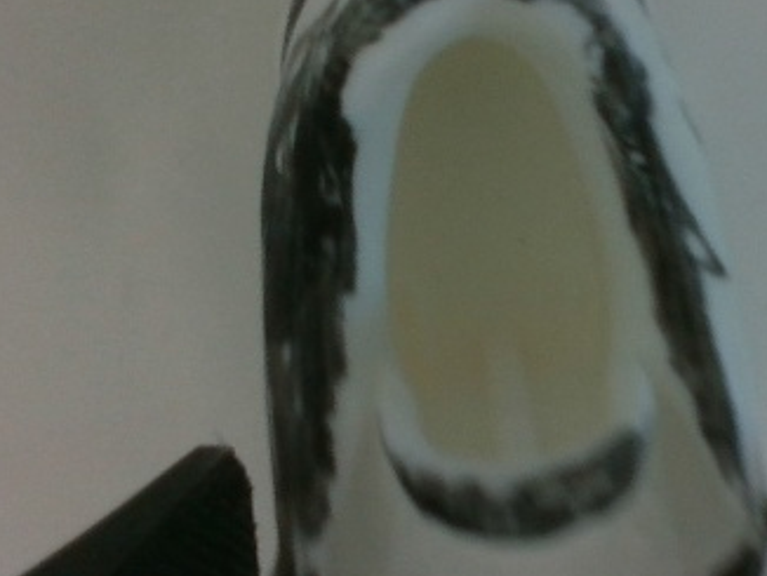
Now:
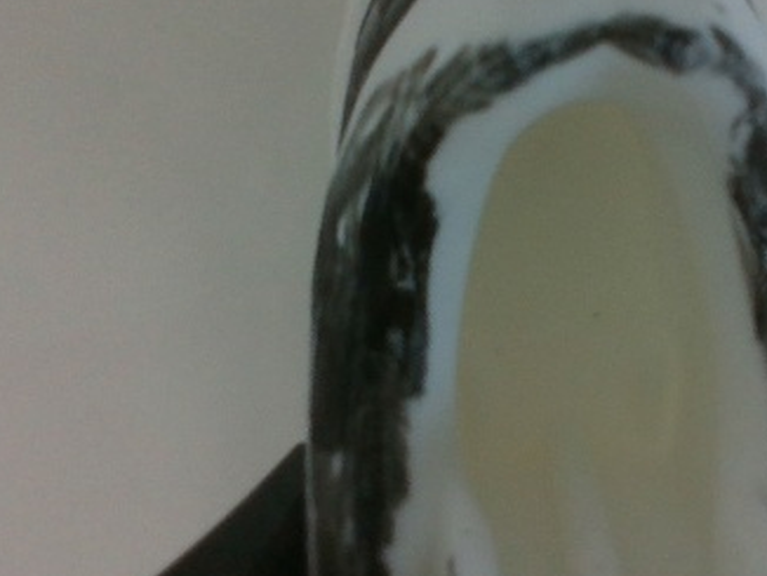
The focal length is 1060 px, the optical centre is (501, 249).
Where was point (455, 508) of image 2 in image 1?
moved
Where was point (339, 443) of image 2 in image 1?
on the gripper
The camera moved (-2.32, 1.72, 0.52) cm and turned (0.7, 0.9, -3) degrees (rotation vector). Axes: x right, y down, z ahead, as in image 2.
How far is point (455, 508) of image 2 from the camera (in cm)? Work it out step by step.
Same point in image 1: it moved, so can't triangulate
Depth ≈ 8.3 cm
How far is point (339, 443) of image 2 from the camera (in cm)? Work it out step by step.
Same point in image 1: it moves with the camera, so can't triangulate
Depth ≈ 8.8 cm
